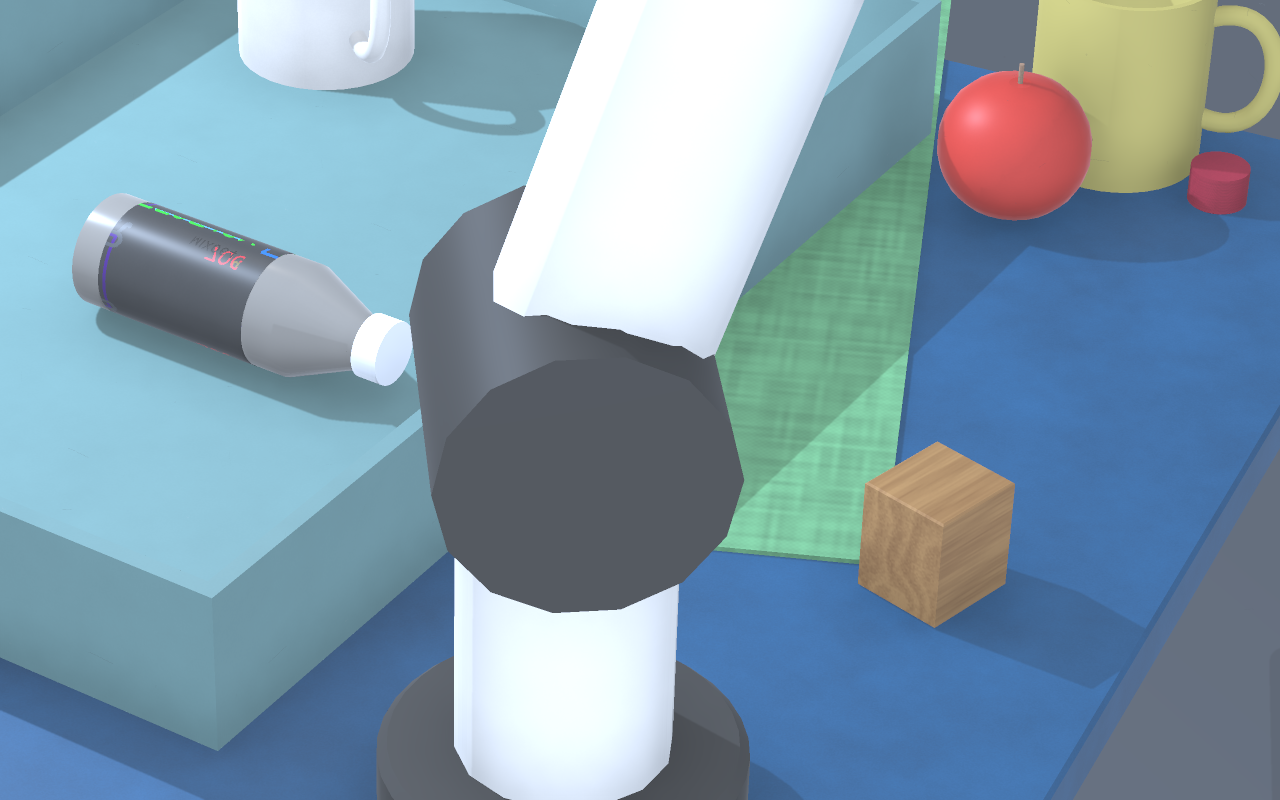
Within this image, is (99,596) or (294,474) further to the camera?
(294,474)

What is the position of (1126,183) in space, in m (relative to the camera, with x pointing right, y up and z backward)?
(0.241, 0.107, -1.943)

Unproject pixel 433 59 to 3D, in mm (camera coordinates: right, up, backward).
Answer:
(-107, 176, -2030)

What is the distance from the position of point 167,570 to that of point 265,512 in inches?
6.37

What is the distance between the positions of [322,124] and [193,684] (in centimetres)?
49.4

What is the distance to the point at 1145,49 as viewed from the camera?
6.240 feet

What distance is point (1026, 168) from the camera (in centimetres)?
187.8

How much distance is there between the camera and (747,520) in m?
1.70

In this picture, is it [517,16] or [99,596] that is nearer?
[99,596]

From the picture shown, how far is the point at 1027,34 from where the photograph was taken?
362.7 centimetres

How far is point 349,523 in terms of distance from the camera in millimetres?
1590

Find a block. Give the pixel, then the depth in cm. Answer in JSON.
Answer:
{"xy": [935, 533], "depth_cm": 161.6}

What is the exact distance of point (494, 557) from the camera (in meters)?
1.39

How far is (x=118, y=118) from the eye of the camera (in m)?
1.97

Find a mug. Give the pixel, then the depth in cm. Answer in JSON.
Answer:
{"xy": [1146, 81], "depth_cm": 191.2}

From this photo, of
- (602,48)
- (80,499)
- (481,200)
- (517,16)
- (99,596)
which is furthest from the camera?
(517,16)

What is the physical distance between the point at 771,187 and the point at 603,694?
0.21 m

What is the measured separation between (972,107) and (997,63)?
5.597ft

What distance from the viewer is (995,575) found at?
1.66 m
